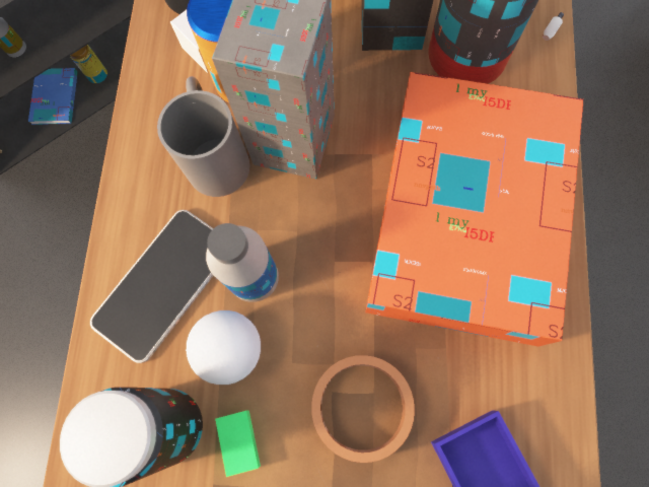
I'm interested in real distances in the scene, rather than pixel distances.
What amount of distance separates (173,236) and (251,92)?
193 mm

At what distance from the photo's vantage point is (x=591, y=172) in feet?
4.944

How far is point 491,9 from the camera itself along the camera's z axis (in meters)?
0.479

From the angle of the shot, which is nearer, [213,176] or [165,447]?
[165,447]

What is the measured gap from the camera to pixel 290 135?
48.8cm

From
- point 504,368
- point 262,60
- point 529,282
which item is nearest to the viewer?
point 262,60

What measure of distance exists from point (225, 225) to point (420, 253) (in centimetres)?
17.6

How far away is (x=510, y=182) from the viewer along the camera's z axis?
504 mm

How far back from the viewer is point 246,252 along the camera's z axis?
43.3 centimetres

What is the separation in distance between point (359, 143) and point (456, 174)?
12.3 cm

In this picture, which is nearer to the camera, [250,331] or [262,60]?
[262,60]

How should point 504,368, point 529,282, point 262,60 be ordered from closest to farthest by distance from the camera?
point 262,60, point 529,282, point 504,368

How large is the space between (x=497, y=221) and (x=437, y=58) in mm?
203

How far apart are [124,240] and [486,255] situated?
360 mm

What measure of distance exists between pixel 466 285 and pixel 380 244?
84mm

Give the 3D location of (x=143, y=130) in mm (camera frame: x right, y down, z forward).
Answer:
(-198, -124, 598)

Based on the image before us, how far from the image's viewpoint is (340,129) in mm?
591

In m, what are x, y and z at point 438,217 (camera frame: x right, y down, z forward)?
(0.104, -0.023, 0.497)

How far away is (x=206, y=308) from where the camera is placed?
544mm

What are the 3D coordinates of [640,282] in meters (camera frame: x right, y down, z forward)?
(0.821, 0.101, 1.423)

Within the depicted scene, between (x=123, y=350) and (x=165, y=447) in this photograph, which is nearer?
(x=165, y=447)

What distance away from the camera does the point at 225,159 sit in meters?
0.507

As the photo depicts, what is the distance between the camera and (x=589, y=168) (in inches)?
59.45
